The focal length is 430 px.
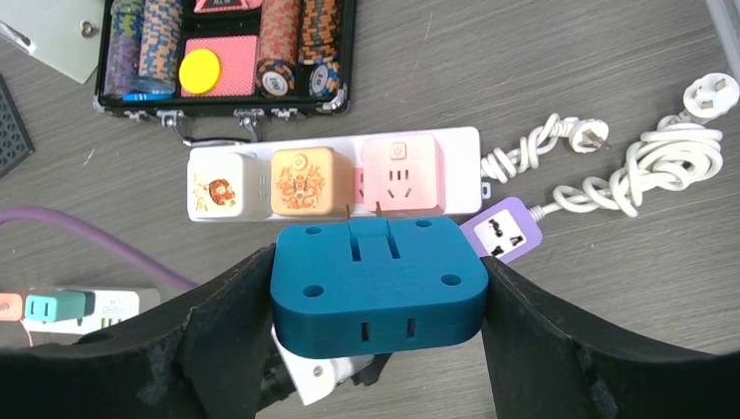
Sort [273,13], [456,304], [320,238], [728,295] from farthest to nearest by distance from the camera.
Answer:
[273,13] → [728,295] → [320,238] → [456,304]

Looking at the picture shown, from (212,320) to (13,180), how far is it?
641 mm

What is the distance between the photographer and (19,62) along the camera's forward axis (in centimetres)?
58.3

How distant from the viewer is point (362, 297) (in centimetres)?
11.9

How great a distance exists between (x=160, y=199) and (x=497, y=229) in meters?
0.379

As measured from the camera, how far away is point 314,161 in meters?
0.359

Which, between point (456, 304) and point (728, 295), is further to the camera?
point (728, 295)

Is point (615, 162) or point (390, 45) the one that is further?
point (390, 45)

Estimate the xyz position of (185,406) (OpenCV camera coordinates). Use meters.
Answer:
(-0.035, 0.037, 0.082)

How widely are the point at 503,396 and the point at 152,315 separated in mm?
89

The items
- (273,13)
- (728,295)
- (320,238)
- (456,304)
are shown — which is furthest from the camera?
(273,13)

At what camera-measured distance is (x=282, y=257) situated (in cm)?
13.7

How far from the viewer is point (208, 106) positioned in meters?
0.452

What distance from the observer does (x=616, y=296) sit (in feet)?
1.212

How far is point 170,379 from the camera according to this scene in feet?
0.250

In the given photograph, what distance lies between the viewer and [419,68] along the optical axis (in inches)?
17.11

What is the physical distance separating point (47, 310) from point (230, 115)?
0.271 meters

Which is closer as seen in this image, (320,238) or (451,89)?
(320,238)

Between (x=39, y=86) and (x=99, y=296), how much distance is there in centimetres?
30.1

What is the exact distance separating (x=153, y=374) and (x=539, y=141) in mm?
369

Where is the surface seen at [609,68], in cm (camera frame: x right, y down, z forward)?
(22.0, -13.0, 38.6)

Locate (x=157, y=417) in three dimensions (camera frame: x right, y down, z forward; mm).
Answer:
(-35, 35, 72)

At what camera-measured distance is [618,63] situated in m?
0.384
